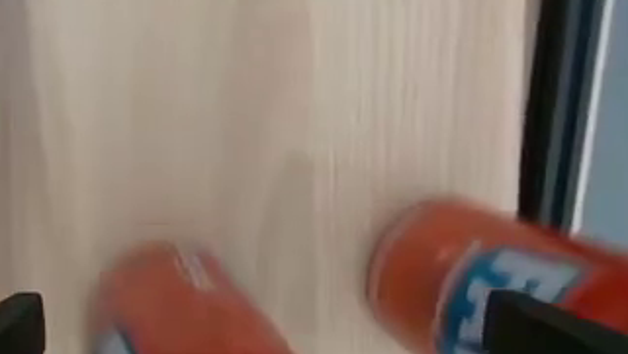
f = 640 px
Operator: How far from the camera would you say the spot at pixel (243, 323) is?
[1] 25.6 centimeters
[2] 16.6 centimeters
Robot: [2]
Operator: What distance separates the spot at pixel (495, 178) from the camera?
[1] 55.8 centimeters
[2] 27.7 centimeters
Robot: [2]
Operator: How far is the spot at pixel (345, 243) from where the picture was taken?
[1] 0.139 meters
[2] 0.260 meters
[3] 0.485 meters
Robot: [2]
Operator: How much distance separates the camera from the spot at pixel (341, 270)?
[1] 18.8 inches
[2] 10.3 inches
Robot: [2]
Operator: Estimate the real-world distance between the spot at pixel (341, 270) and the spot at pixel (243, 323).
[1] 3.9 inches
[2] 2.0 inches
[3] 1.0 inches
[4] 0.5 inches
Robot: [1]
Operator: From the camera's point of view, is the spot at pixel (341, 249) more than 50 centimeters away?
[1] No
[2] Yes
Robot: [1]
